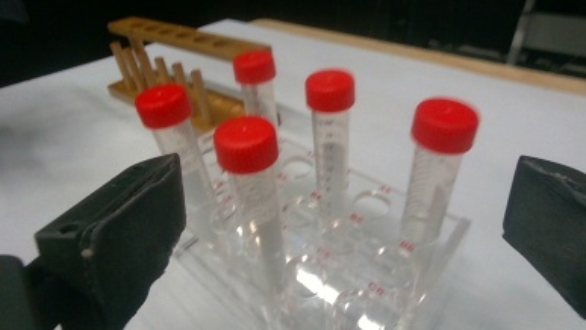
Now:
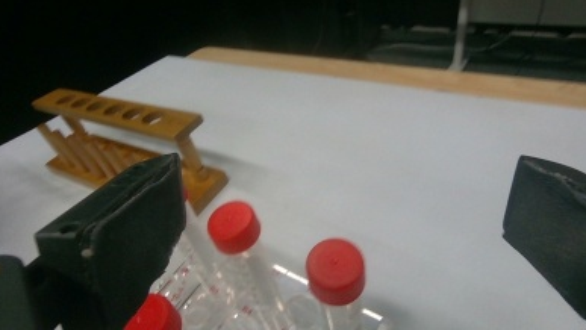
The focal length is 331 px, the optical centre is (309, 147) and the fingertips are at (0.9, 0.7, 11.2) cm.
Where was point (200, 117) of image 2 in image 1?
[269, 47]
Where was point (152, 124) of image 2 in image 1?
[222, 48]
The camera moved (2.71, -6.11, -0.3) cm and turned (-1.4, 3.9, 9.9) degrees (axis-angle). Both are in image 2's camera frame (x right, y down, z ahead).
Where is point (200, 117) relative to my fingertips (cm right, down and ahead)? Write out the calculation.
Match in image 1: (269, 47)
Lens distortion: small
Corrected for the turn = (269, 47) rotated by (1.4, -3.9, -9.9) degrees = (228, 47)
Shift in y = 47 - 117 = -70 px
Pixels from centre = 47 - 147 = -100 px
Depth = (focal length * move down - pixels from centre * move ahead) / shift = (331 * (-6.11) - (-100) * (-0.3)) / (-70) = (-2022.41 - 30) / (-70) = -2052.41 / (-70) = 29.3 cm
Right of the camera = (x - centre x) * depth / focal length = (200 - 309) * 29.3 / 331 = -9.6 cm
Down from the camera = (y - centre y) * depth / focal length = (117 - 147) * 29.3 / 331 = -2.7 cm
Offset = (right, down, depth) - fingertips = (-9.6, -2.7, 29.3) - (0.9, 0.7, 11.2) = (-10.5, -3.4, 18.1) cm
Between the fingers? no
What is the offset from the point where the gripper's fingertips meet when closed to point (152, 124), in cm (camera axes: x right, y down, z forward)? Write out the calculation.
Match in image 1: (222, 48)
Lens distortion: small
Corrected for the turn = (222, 48) rotated by (1.4, -3.9, -9.9) degrees = (180, 56)
Shift in y = 56 - 124 = -68 px
Pixels from centre = 56 - 147 = -91 px
Depth = (focal length * move down - pixels from centre * move ahead) / shift = (331 * (-6.11) - (-91) * (-0.3)) / (-68) = (-2022.41 - 27.3) / (-68) = -2049.71 / (-68) = 30.1 cm
Right of the camera: about -14.5 cm
Down from the camera: about -2.1 cm
Offset = (right, down, depth) - fingertips = (-14.5, -2.1, 30.1) - (0.9, 0.7, 11.2) = (-15.4, -2.8, 18.9) cm
Between the fingers? no
